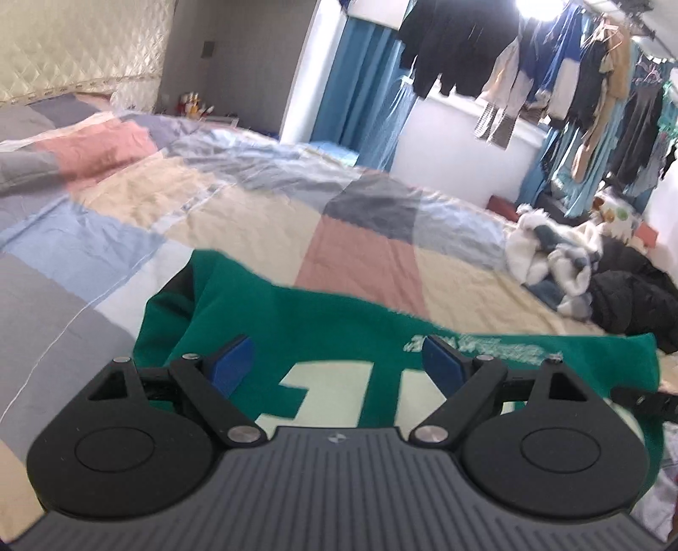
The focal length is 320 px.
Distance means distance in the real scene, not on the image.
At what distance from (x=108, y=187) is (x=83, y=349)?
1.193 feet

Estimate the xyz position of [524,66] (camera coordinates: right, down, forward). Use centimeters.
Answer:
(96.1, -103.5, 118.3)

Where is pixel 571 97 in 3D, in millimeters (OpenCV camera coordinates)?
(951, -694, 895)

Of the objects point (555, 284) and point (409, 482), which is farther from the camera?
point (555, 284)

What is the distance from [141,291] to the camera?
29.1 centimetres

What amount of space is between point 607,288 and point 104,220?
94.3 cm

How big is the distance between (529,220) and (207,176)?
741 millimetres

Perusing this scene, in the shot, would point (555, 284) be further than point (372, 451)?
Yes

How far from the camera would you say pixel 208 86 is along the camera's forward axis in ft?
4.19

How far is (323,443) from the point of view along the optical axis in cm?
5.7

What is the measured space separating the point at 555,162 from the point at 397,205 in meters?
1.21

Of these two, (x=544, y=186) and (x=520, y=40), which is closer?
(x=520, y=40)

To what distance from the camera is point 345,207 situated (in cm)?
63.6

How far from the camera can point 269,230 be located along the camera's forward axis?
1.602ft

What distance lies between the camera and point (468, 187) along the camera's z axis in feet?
7.28

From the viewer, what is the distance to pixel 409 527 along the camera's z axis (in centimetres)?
3.5

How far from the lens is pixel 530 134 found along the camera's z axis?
6.063 feet

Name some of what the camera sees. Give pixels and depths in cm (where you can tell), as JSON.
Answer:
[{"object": "black jacket", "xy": [635, 297]}, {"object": "bed", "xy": [237, 221], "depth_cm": 48.5}, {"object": "hanging clothes", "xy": [551, 64], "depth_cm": 93.6}, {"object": "green sweatshirt", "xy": [322, 331]}, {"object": "curtains", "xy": [360, 85], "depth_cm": 189.2}]
